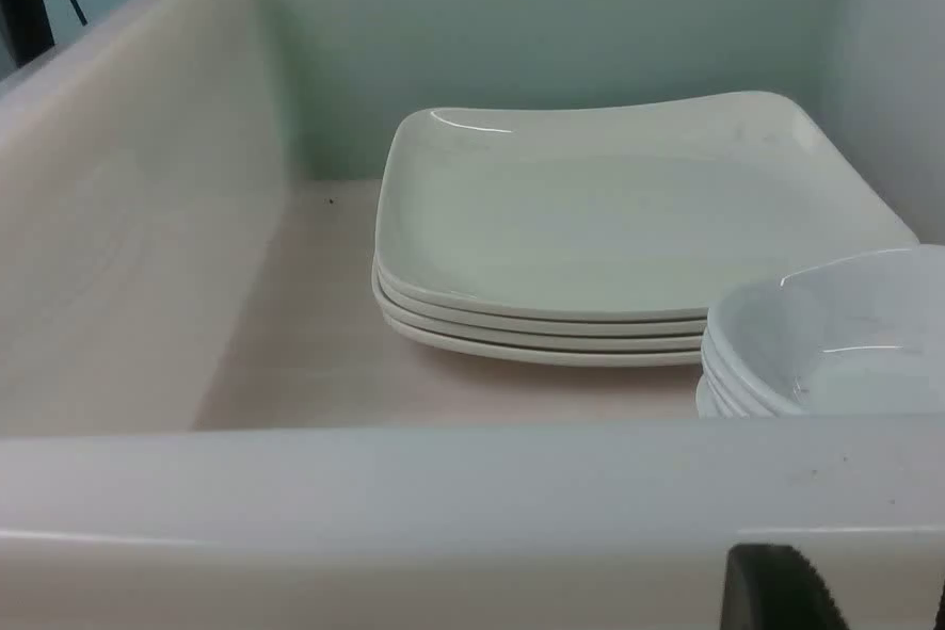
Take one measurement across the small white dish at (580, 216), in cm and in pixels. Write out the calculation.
True span ≈ 24.3 cm
Opposite edges: (377, 224), (877, 197)
Apparent span = √((877 − 377)² + (224 − 197)²) = 501 px
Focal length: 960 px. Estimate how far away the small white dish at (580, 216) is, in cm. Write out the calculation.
Distance from the camera = focal length × true span / apparent span = 960 × 24.3 / 501 = 46.6 cm
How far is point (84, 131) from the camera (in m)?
0.33
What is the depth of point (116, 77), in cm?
35.2
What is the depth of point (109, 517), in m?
0.14
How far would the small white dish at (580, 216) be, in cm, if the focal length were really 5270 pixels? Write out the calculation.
Distance from the camera = focal length × true span / apparent span = 5270 × 24.3 / 501 = 255.6 cm
